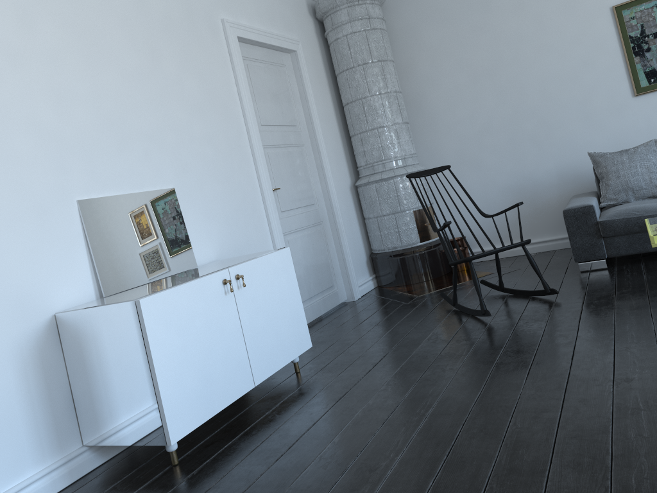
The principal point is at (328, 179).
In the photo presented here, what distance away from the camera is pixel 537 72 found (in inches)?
208

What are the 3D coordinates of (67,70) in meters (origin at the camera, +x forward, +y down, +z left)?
(2.97, -0.57, 1.37)

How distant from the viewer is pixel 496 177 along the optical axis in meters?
5.53

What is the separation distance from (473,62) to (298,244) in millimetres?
2527

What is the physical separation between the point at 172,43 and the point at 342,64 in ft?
7.01

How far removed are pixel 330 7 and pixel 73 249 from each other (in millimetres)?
3600

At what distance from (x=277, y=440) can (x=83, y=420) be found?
0.90 m

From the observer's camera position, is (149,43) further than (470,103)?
No

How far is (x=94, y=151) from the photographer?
300cm

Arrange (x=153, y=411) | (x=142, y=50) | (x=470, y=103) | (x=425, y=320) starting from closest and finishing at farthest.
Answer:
(x=153, y=411) < (x=142, y=50) < (x=425, y=320) < (x=470, y=103)

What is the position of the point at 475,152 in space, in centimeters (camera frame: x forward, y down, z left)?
(560, -26, -146)

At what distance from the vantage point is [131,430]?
2.42 metres

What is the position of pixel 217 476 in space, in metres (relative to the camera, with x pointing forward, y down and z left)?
(2.21, 1.17, 0.43)

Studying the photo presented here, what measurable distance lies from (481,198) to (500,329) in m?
2.51

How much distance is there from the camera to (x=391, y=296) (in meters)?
4.96

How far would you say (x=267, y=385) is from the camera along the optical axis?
3.23 m

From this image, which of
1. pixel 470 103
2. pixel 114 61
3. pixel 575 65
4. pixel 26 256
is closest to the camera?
pixel 26 256

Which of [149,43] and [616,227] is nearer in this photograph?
[149,43]

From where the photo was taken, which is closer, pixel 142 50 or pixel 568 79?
pixel 142 50

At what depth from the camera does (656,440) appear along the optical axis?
175 centimetres

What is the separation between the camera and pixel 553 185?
529 cm

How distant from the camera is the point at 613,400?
6.89 feet

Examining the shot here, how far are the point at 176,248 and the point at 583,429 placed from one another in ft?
7.50
